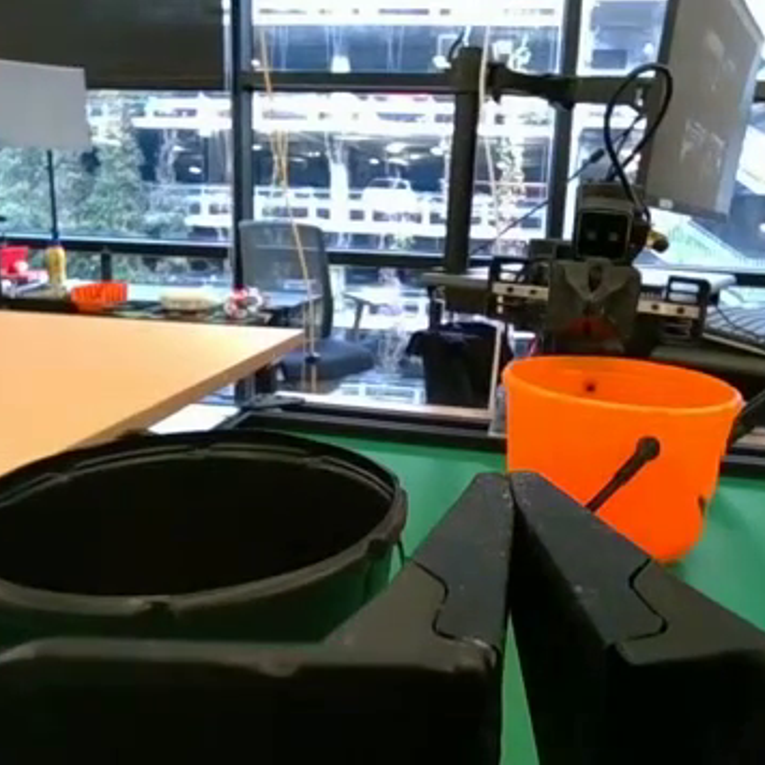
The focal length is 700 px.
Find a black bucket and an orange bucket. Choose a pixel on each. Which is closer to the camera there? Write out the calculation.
Black bucket: pixel (211, 536), depth: about 37.4 cm
Orange bucket: pixel (566, 413), depth: about 47.6 cm
Comparison: 37.4 < 47.6
Closer to the camera: black bucket
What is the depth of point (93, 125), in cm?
347.8
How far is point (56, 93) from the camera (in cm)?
313.3
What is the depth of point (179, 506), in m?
0.37
